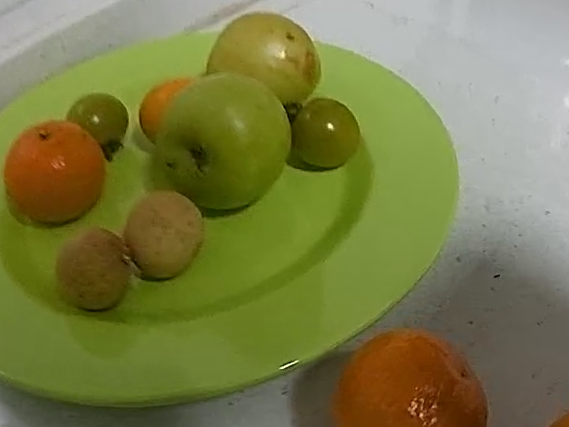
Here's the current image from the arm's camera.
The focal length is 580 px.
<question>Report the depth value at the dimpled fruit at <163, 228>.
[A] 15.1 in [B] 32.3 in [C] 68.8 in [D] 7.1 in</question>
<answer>D</answer>
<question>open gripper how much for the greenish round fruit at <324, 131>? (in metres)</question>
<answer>0.027 m.</answer>
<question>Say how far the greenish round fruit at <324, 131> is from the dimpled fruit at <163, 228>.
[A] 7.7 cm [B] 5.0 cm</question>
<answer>A</answer>
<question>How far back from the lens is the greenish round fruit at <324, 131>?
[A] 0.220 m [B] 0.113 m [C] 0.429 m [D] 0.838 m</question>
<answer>A</answer>
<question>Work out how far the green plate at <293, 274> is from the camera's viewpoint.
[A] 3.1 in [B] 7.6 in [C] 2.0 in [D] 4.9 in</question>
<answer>B</answer>
